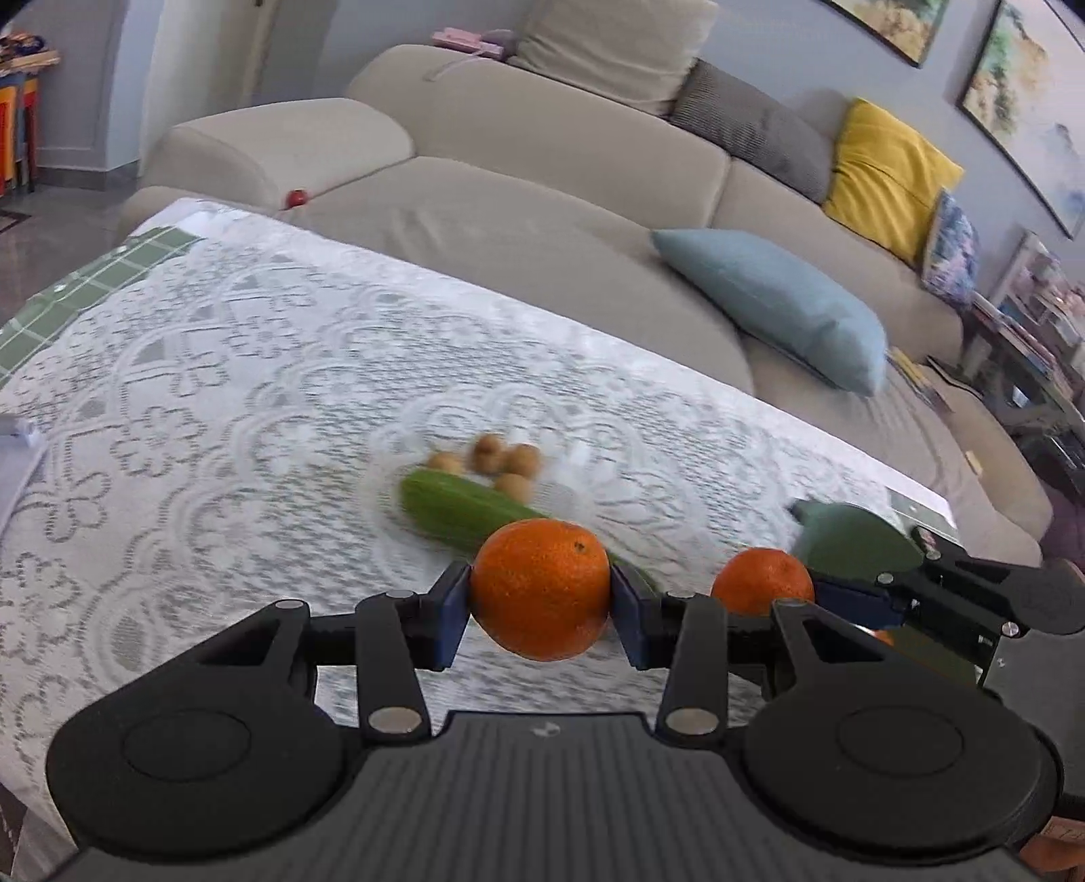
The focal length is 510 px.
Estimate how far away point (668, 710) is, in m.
0.064
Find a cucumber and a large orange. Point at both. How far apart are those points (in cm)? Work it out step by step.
Cucumber: at (454, 509), depth ≈ 26.6 cm
Large orange: at (540, 577), depth ≈ 13.0 cm
Gap across the image ≈ 4.7 cm
Depth gap = 26.6 − 13.0 = 13.6 cm
Distance = √(gap across the image² + depth gap²) = √(4.7² + 13.6²) = 14.4 cm
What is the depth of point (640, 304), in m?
0.668
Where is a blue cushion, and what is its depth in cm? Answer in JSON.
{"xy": [770, 292], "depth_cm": 71.8}
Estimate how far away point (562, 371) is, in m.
0.475
